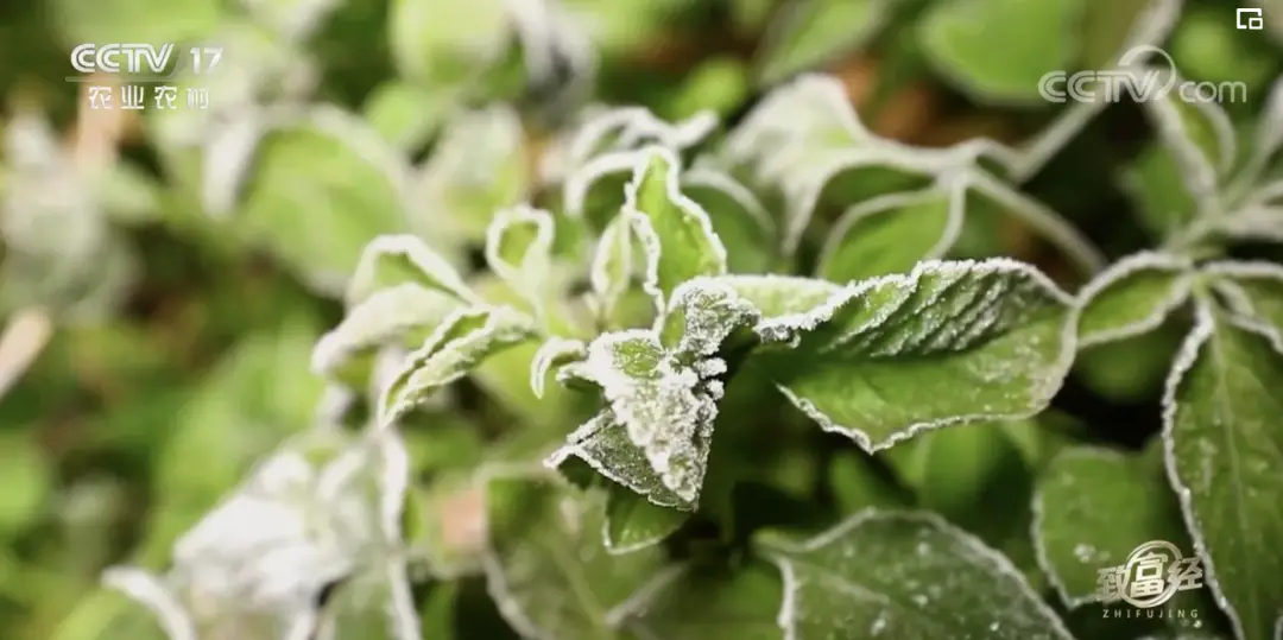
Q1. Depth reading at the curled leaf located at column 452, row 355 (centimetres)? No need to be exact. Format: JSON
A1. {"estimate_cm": 24}

